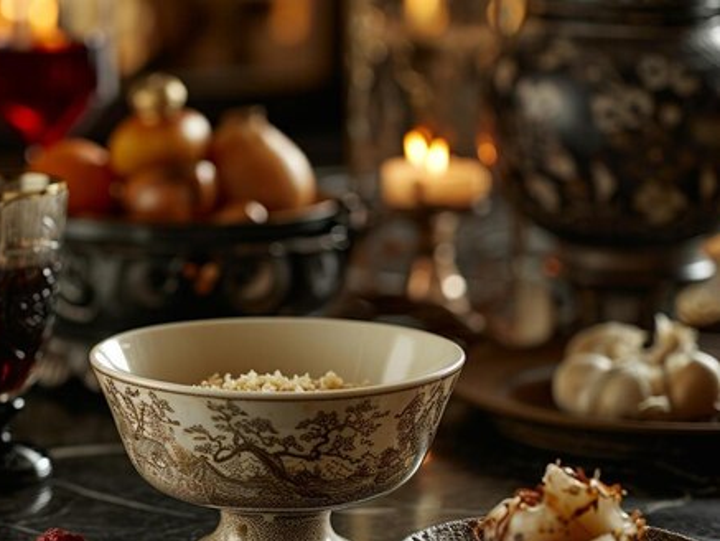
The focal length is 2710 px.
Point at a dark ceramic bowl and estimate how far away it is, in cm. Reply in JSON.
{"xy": [198, 269], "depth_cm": 130.3}
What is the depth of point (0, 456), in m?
1.209
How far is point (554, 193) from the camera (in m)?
1.394
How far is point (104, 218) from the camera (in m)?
1.321
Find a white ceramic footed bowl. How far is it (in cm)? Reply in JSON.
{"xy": [277, 429], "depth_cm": 103.2}
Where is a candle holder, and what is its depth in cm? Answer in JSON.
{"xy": [439, 268], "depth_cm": 156.2}
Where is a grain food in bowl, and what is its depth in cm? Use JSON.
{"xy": [274, 381], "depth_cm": 108.2}
